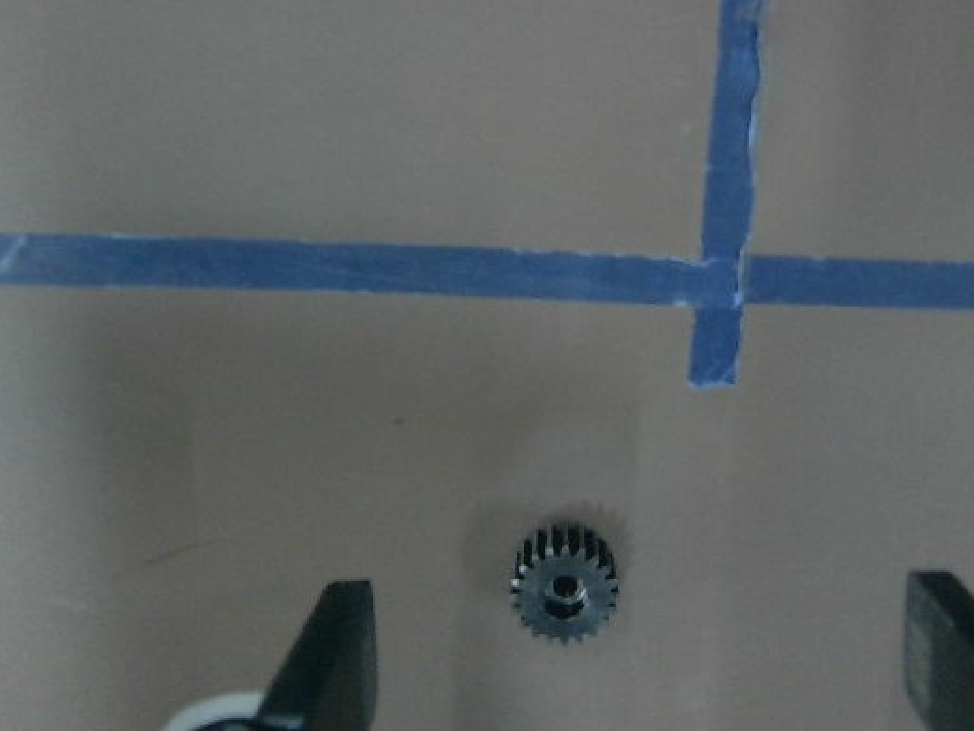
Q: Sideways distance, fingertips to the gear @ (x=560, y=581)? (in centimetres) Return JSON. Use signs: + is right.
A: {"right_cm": -1.3}
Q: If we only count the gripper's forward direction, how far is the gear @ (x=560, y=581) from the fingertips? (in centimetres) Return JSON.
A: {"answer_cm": 1.6}
